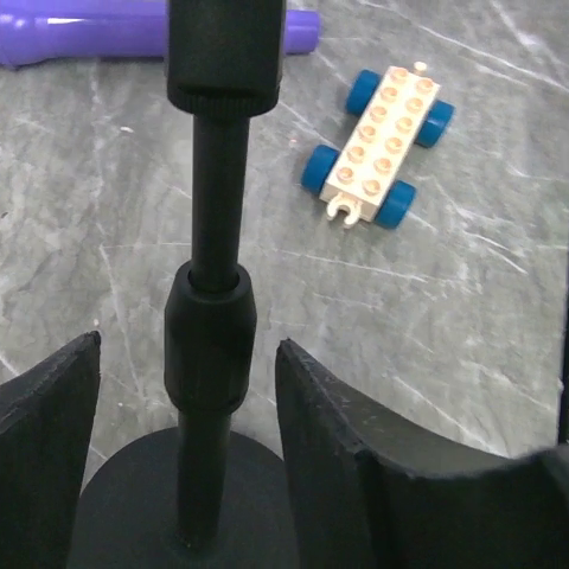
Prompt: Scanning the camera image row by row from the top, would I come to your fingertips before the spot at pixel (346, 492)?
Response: yes

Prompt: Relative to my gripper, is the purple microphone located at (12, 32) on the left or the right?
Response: left

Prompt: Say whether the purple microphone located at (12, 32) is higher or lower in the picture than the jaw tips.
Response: higher

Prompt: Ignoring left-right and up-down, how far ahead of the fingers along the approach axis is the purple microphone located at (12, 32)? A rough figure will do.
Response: 0.24 m

